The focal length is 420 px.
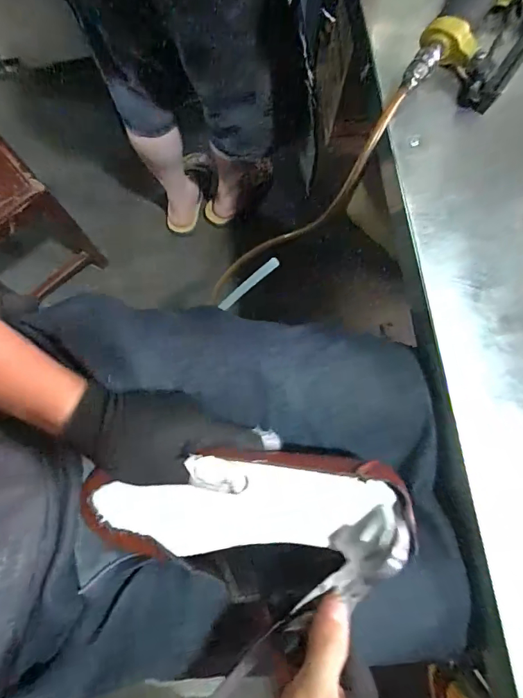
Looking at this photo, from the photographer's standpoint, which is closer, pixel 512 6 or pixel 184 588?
pixel 184 588

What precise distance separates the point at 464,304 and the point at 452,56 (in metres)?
0.270

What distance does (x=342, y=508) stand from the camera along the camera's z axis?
357 millimetres

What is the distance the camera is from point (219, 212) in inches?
44.76

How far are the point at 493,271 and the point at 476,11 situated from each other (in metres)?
0.301

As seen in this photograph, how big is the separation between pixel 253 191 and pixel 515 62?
0.699 m

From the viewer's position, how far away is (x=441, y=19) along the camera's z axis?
411mm

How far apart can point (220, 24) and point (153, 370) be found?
556 mm

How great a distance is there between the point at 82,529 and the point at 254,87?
29.00 inches

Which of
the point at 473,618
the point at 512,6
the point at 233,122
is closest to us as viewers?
the point at 473,618

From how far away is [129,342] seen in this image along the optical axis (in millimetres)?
410

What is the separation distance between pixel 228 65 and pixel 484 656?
2.692 feet

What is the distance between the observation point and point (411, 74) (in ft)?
1.349

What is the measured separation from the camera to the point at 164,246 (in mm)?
1219

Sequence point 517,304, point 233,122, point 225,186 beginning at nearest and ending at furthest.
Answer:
point 517,304, point 233,122, point 225,186

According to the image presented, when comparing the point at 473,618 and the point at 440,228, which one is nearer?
the point at 473,618

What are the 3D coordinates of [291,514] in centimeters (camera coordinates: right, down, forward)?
(2.3, 13.5, 36.6)

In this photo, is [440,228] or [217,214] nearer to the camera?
[440,228]

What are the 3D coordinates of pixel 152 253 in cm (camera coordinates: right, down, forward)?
(-33.1, -29.0, 122.7)

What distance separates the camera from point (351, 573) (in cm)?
31.1

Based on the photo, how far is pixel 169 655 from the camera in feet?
1.188

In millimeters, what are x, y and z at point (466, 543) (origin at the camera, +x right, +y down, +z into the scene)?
(166, 156, 368)

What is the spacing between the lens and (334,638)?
27.8cm
